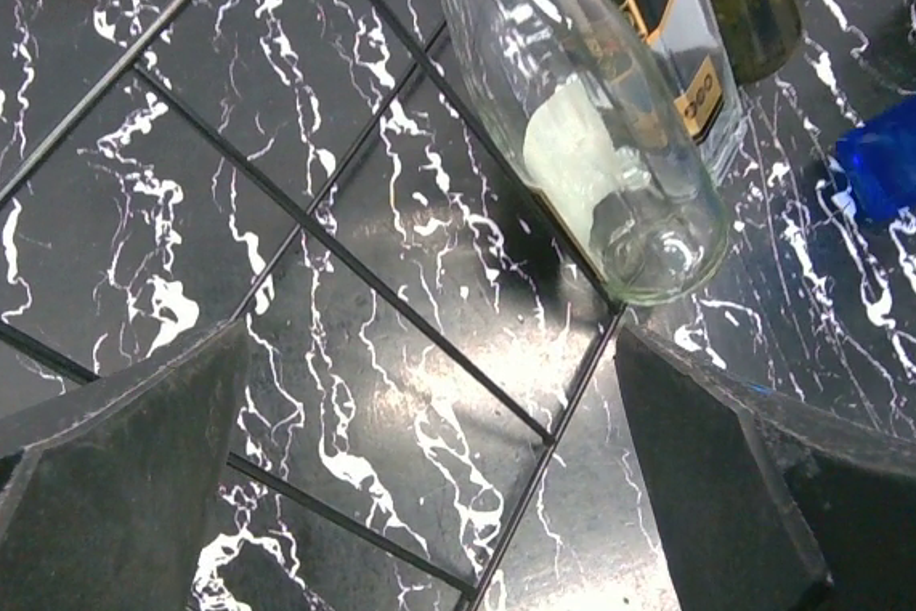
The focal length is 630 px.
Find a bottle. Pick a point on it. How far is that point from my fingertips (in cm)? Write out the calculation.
Where the fingertips would meet: pixel (432, 338), depth: about 14.9 cm
Bottle: pixel (568, 92), depth: about 27.4 cm
Ahead = object depth - fingertip depth = 27.4 - 14.9 = 12.5 cm
Right of the fingertips: about 5.8 cm
Down from the fingertips: about -9.2 cm
Distance = sqrt(ahead^2 + right^2 + down^2) = sqrt(12.5^2 + 5.8^2 + (-9.2)^2) = 16.6 cm
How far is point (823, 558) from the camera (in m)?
0.071
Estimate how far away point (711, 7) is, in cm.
37.2
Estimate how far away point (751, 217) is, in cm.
41.5
